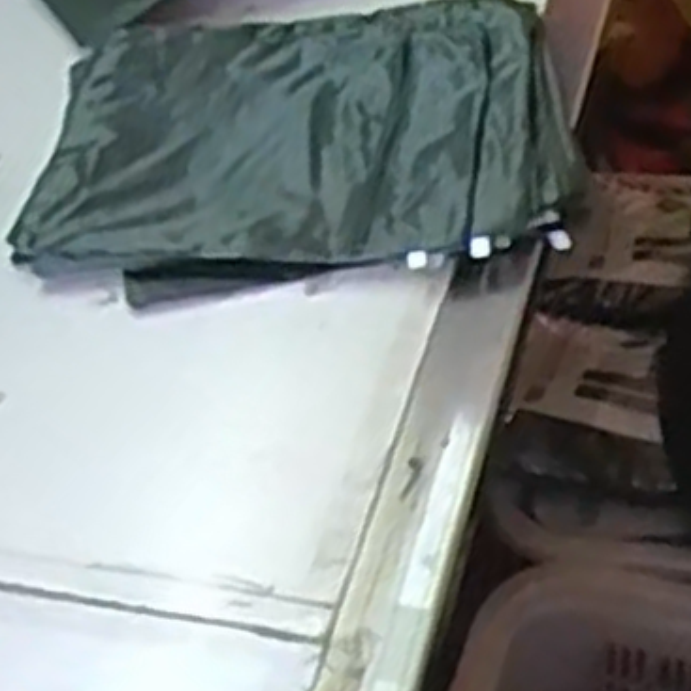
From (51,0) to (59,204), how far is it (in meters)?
0.369

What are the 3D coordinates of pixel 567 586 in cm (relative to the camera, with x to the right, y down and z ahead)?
(19.3, 20.9, 117.4)

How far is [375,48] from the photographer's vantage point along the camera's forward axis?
42.04 inches

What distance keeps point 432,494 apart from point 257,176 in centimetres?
33.5

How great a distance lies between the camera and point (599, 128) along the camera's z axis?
91.10 inches

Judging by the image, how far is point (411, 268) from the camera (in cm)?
85.8

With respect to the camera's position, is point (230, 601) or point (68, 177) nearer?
point (230, 601)

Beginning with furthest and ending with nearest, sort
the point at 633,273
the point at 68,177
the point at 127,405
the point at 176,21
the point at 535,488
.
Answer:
the point at 633,273 > the point at 535,488 > the point at 176,21 > the point at 68,177 > the point at 127,405

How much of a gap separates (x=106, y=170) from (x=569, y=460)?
1.778ft

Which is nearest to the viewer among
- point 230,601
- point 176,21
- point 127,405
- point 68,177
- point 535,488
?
point 230,601

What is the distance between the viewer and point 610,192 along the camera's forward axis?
148.3cm

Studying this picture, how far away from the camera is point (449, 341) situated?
83.5 centimetres

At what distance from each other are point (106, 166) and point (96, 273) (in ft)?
0.323

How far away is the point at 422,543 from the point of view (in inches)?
28.13

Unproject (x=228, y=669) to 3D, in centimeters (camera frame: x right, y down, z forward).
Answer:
(-5.6, 15.6, 66.4)

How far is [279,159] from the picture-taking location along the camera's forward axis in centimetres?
98.4

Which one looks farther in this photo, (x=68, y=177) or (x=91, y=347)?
(x=68, y=177)

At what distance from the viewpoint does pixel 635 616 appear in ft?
3.875

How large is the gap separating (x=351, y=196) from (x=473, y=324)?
148mm

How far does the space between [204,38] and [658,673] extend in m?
0.672

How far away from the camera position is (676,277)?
150.3 cm

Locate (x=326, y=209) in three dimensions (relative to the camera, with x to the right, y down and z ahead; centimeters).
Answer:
(-1.3, -9.3, 92.8)

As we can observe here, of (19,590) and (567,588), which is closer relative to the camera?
(19,590)
